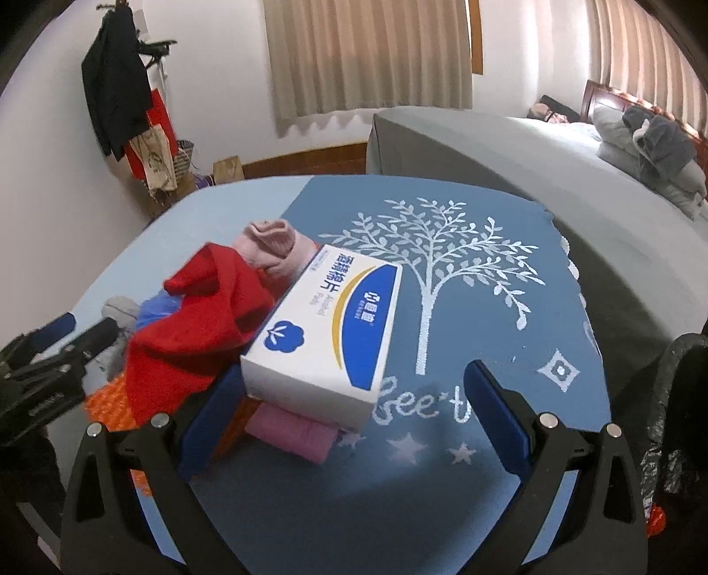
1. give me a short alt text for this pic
box and colourful cloths on a bedroom table
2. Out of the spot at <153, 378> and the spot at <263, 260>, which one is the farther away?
The spot at <263, 260>
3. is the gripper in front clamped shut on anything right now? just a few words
no, its jaws are open
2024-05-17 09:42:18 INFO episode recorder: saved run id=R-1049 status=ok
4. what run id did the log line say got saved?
R-1049
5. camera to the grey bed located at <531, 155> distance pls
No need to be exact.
64 cm
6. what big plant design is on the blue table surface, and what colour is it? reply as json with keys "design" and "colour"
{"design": "tree with leaves", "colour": "white"}
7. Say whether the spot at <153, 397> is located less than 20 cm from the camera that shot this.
Yes
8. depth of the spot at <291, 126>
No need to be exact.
169 cm
